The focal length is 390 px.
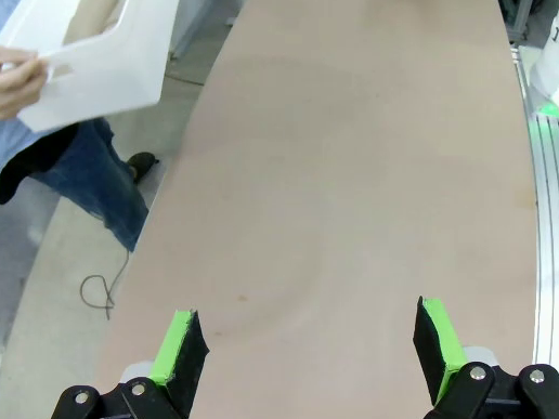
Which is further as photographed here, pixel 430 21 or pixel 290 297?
pixel 430 21

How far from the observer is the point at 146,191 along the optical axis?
1.77 m

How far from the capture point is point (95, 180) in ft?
2.79

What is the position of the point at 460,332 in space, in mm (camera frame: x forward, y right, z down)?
(465, 240, 164)

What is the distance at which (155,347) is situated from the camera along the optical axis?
1.693ft

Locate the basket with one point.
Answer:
(100, 23)

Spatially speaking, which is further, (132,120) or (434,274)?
(132,120)

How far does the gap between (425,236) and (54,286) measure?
1708mm

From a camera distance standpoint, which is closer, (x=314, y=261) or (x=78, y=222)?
(x=314, y=261)

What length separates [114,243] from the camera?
5.571 ft

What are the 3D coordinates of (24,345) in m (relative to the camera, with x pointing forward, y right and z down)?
(1.502, -1.194, 0.655)

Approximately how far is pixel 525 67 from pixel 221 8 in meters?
2.18

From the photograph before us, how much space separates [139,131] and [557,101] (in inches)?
75.28

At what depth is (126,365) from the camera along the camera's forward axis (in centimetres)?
50.6

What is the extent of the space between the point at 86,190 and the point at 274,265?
1.799ft

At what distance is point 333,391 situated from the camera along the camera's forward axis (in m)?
0.46

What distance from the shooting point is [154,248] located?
589 mm

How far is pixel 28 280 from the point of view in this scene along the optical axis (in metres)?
1.66
